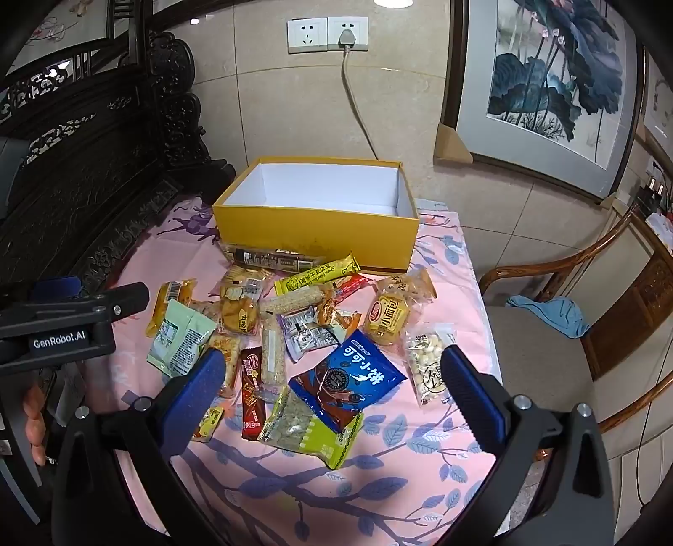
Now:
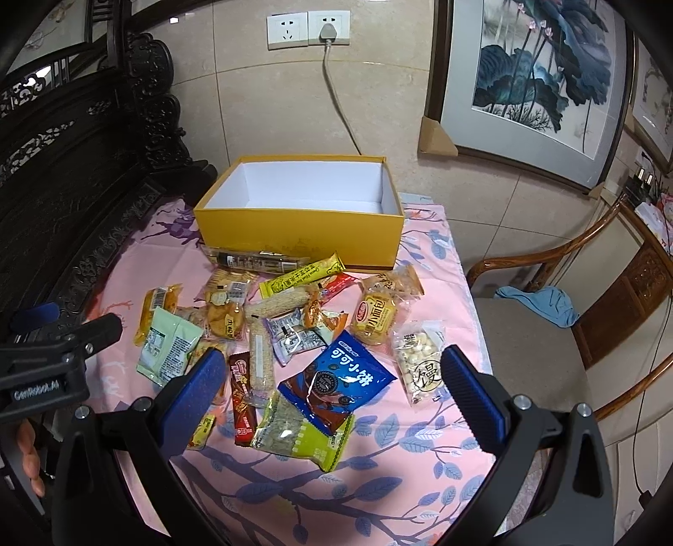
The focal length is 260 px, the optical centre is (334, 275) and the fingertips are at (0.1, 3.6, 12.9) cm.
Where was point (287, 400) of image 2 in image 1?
[297, 396]
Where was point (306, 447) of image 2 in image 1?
[314, 443]
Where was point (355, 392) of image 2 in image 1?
[365, 390]
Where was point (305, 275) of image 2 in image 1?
[320, 274]
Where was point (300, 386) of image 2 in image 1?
[311, 382]
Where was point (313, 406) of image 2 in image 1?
[323, 403]
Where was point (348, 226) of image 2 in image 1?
[364, 228]
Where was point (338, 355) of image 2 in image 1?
[350, 354]
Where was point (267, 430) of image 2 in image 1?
[275, 425]
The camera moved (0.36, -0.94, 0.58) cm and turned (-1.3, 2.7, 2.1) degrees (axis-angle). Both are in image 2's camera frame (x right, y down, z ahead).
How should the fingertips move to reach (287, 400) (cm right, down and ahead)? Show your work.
Match in image 1: (297, 396)
Lens distortion: small
With the camera's turn undone = (297, 396) rotated by (1.3, -2.7, -2.1) degrees = (289, 391)
Disparity in y = 391 − 400 = -9 px, too small to triangulate
Estimated depth ≈ 28.3 cm
Right of the camera ≈ -5.7 cm
Down from the camera ≈ 15.1 cm
From the fingertips = (right, down, depth) − fingertips = (-5.7, 15.1, 28.3) − (0.1, 3.6, 12.9) = (-5.8, 11.5, 15.4) cm
Between the fingers? no
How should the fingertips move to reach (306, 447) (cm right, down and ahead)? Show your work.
Match in image 1: (314, 443)
Lens distortion: too large to triangulate
Estimated depth ≈ 23.5 cm
Right of the camera ≈ -2.9 cm
Down from the camera ≈ 18.8 cm
From the fingertips = (right, down, depth) − fingertips = (-2.9, 18.8, 23.5) − (0.1, 3.6, 12.9) = (-3.0, 15.2, 10.6) cm
Between the fingers? no
